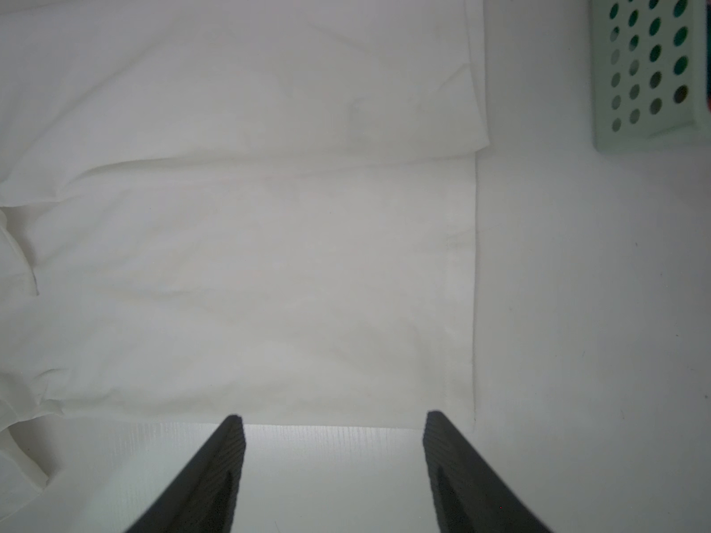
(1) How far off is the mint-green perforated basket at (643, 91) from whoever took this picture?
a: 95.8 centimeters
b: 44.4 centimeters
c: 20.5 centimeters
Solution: c
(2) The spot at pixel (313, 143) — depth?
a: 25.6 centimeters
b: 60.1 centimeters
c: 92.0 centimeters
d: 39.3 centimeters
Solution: a
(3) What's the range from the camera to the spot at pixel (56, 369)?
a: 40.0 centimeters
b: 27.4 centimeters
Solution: b
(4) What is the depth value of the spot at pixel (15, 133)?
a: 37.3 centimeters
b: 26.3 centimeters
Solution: b
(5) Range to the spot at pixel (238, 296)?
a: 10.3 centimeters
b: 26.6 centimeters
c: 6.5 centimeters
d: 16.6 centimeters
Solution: b
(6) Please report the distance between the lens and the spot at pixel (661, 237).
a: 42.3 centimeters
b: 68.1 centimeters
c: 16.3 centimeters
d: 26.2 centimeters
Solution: d
